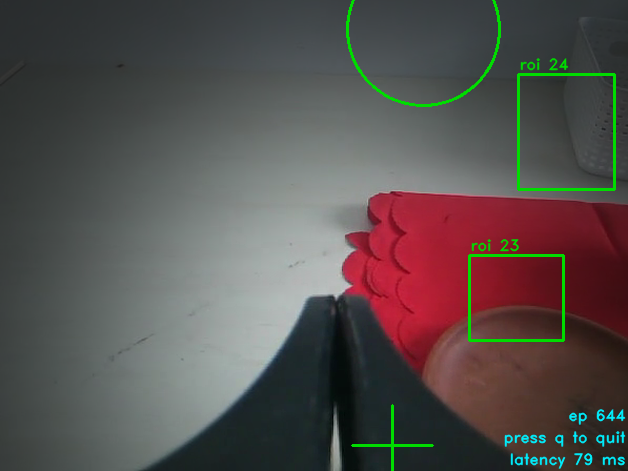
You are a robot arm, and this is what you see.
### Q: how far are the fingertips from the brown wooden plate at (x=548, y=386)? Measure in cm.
21.8

